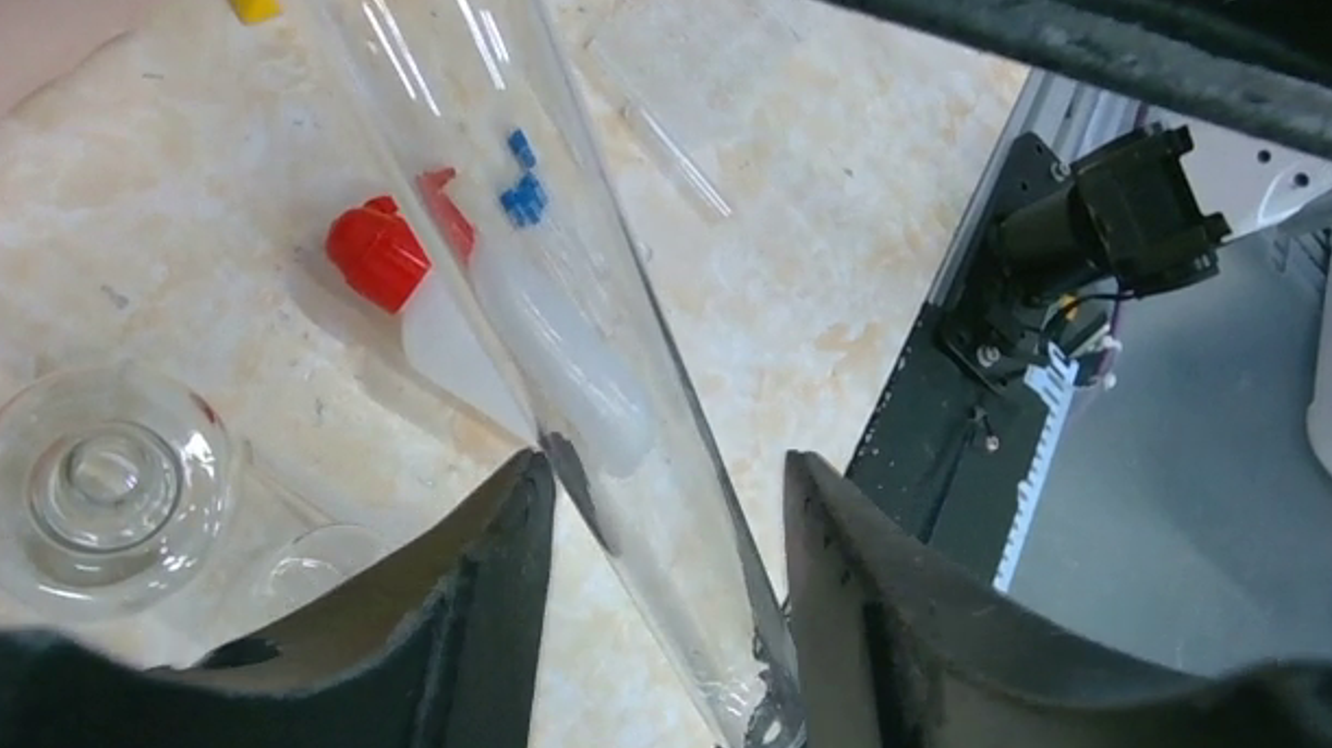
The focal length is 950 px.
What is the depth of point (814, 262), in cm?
52.6
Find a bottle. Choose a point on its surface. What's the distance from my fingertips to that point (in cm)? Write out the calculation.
Where the fingertips would meet: pixel (665, 476), depth ≈ 14.9 cm
Bottle: pixel (376, 254), depth ≈ 35.3 cm
Forward = object depth - fingertip depth = 35.3 - 14.9 = 20.4 cm
Right of the fingertips ≈ -10.8 cm
Down from the fingertips ≈ -5.7 cm
Straight-line distance = sqrt(forward^2 + right^2 + down^2) = sqrt(20.4^2 + (-10.8)^2 + (-5.7)^2) = 23.8 cm
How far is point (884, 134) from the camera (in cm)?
58.3
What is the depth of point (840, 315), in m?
0.527
